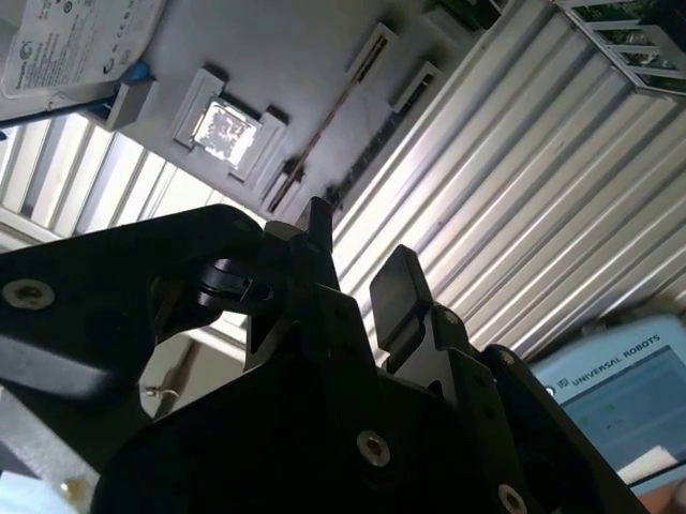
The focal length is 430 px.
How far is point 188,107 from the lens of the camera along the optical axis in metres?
0.277

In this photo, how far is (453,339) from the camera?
110 mm

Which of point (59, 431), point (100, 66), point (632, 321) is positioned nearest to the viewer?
point (59, 431)

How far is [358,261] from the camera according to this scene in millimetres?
353

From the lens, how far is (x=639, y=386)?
375 millimetres

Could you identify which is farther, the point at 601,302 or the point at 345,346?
the point at 601,302

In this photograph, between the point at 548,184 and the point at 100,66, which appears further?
the point at 548,184

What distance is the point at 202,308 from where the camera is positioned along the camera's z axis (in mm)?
96

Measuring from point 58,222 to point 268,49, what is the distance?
0.219 meters

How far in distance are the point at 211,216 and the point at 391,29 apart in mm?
218

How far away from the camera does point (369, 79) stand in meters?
0.277

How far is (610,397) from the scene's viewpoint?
15.06 inches

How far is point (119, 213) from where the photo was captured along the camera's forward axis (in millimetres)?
332

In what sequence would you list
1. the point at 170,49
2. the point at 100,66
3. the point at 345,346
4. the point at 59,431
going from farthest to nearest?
the point at 170,49 > the point at 100,66 > the point at 345,346 > the point at 59,431

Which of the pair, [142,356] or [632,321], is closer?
[142,356]

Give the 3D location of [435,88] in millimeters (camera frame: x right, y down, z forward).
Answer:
(62, -112, 282)

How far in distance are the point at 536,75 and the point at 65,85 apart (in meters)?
0.281

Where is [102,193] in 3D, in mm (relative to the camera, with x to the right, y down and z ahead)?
(-185, -49, 324)

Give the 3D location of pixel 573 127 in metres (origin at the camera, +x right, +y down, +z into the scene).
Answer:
(0.166, -0.092, 0.300)

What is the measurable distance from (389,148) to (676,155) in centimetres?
21.4

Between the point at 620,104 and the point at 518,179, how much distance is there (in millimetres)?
82

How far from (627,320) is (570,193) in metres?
0.130

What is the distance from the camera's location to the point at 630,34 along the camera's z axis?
23.1 cm
